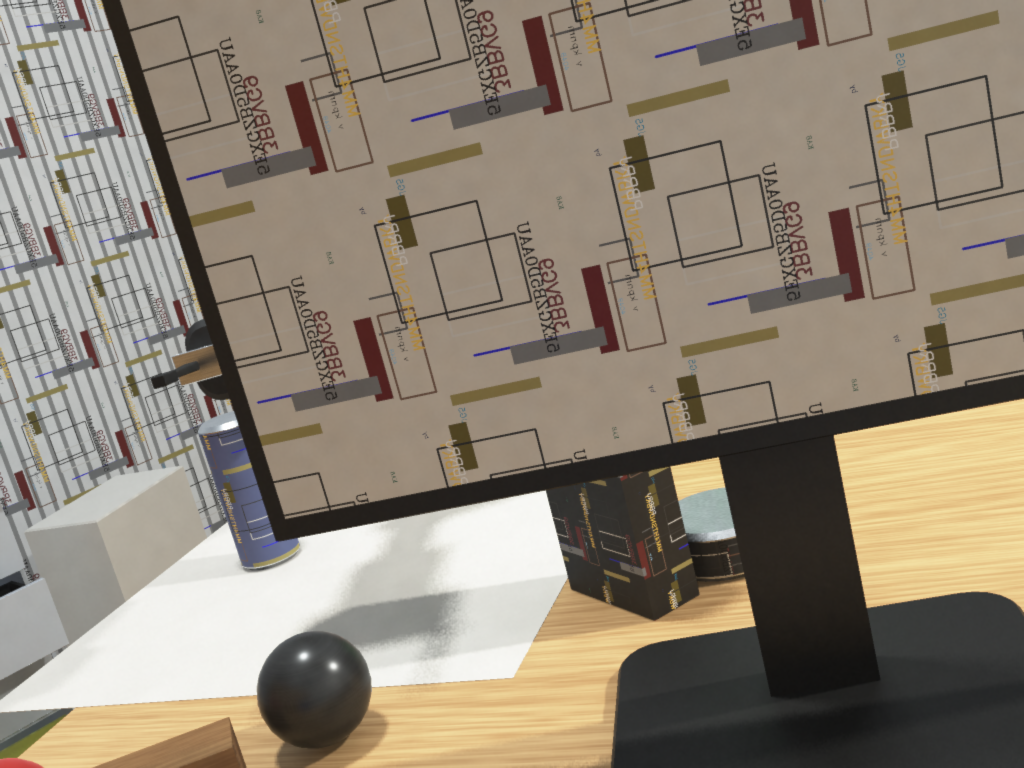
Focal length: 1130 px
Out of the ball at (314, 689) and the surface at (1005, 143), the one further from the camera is the ball at (314, 689).
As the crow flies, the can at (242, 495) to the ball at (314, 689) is 35.9 cm.
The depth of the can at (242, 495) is 96.1 cm.
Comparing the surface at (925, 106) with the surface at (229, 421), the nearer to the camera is the surface at (925, 106).
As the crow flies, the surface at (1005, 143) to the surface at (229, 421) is 66.6 cm.
